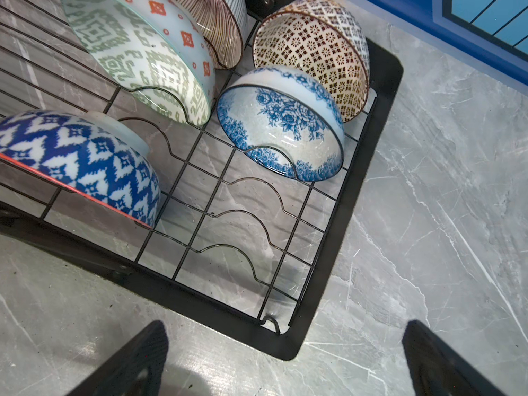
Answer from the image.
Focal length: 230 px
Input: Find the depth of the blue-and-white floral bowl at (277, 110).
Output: 9.5 inches
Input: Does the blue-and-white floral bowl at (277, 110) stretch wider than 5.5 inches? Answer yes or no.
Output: No
